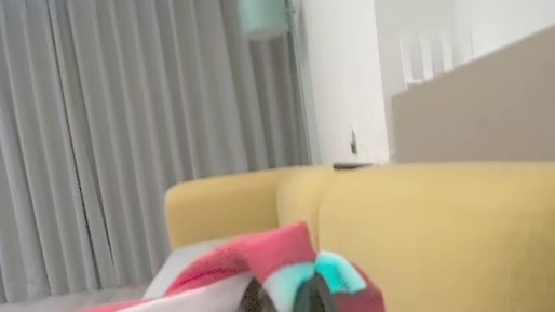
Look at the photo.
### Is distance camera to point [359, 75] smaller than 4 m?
Yes

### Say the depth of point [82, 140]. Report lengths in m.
3.570 m

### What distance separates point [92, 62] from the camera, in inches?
141.6 in

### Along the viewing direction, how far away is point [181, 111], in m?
3.635 m

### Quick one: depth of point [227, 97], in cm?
366.4 cm

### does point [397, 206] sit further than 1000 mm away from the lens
No

